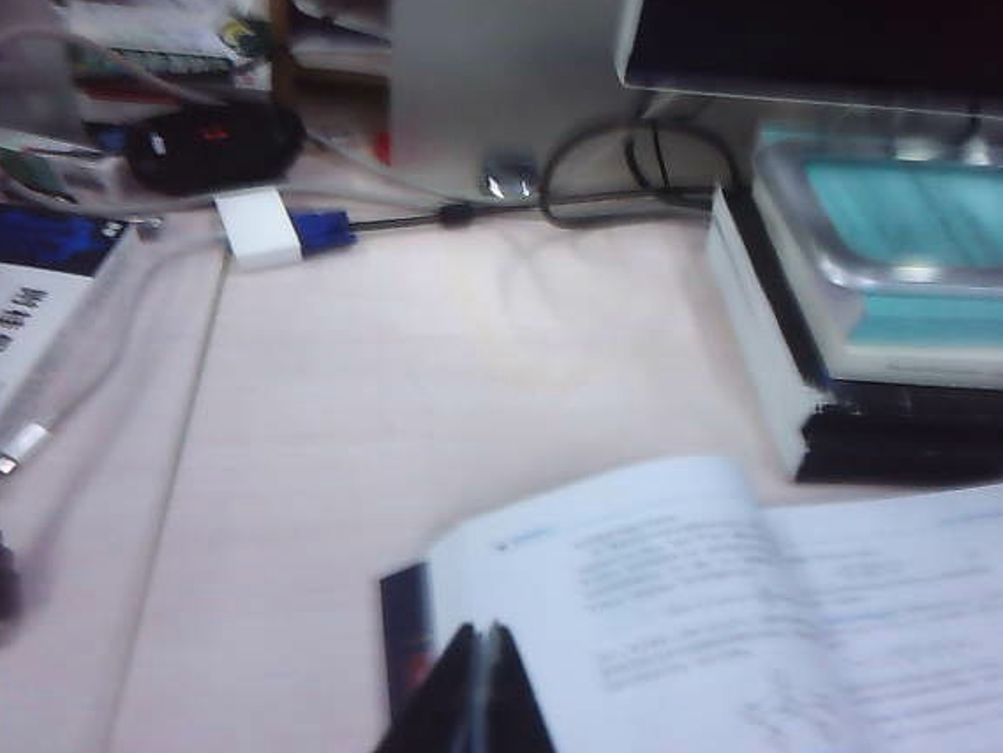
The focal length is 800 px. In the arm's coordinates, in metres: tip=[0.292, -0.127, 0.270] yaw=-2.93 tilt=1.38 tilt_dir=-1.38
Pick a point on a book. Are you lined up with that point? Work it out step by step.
Book: pixel (742, 612)
Spot straight below the gripper: below the picture
Gap right in the picture ≈ 0.100 m
Gap up in the picture ≈ 0.119 m
Picture right, in the arm's axes = (cos(yaw), sin(yaw)) = (cos(-2.93), sin(-2.93)) = (-0.978, -0.210)
Picture up, in the arm's axes = (-sin(yaw), cos(yaw)) = (0.210, -0.978)
Move = gap right · picture right + gap up · picture up = 0.100 · (-0.978, -0.210) + 0.119 · (0.210, -0.978) = (-0.073, -0.137) m
New position = tip + move = (0.292, -0.127) + (-0.073, -0.137) = (0.219, -0.264) m
Length of the move = √((-0.073)² + (-0.137)²) = 0.155 m
Lined up (within 0.02 m)? 0.155 ≥ 0.02, so no
